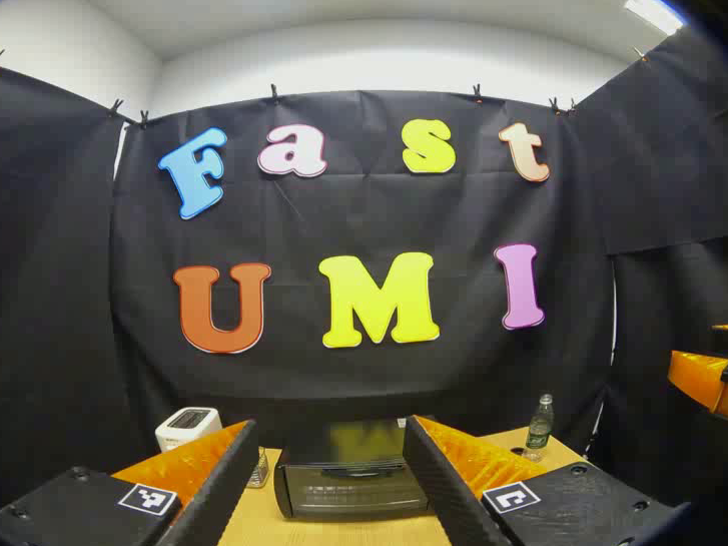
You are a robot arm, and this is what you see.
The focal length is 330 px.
nearest to cam (the spot at (465, 397)|the spot at (536, 482)) - the spot at (536, 482)
the oven @ (350, 483) observed depth - 0.44 m
the spot at (189, 396) z distance from camera - 0.80 m
depth to the spot at (150, 257) - 0.85 m
the spot at (422, 454) observed depth - 0.11 m
est. distance the oven @ (350, 483) to the spot at (365, 499) - 0.06 m
